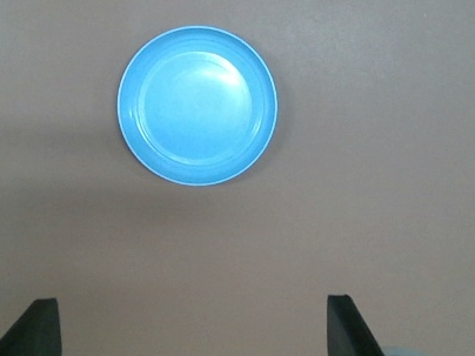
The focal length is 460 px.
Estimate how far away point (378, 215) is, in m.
0.597
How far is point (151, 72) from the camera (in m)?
0.567
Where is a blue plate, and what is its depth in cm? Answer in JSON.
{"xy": [195, 102], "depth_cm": 57.4}
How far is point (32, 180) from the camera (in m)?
0.598
